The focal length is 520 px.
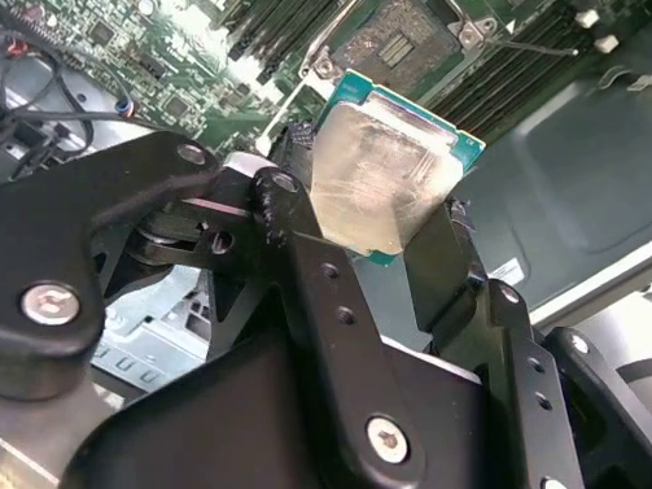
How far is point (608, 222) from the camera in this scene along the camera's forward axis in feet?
0.749

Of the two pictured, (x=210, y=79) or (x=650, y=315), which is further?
(x=650, y=315)

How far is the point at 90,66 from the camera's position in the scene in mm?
310

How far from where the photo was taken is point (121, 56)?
0.305 metres

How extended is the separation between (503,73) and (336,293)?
0.870 feet

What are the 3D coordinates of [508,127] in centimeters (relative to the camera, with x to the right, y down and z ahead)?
(11.7, -7.5, 32.4)

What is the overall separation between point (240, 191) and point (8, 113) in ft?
0.771

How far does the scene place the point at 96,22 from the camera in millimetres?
293

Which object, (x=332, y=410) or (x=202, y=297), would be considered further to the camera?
(x=202, y=297)

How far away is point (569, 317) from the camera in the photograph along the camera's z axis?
0.714 feet

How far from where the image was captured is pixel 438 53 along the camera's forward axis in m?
0.293

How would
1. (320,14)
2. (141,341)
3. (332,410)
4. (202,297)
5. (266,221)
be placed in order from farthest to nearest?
(202,297)
(141,341)
(320,14)
(266,221)
(332,410)

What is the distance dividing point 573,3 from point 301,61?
0.152 metres

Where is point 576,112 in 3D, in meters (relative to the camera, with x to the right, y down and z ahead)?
(0.146, -0.077, 0.294)

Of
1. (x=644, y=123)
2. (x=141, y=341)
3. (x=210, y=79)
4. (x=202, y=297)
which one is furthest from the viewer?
(x=202, y=297)

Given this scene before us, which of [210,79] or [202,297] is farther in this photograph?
[202,297]

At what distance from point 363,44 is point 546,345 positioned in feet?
0.748

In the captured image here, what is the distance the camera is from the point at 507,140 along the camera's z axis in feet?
1.063

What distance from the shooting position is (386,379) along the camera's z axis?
0.072 meters

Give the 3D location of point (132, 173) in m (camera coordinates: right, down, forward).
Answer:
(-0.034, -0.012, 0.090)

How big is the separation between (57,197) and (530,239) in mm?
234

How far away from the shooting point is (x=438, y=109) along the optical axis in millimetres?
316

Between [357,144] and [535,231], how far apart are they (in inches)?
6.24
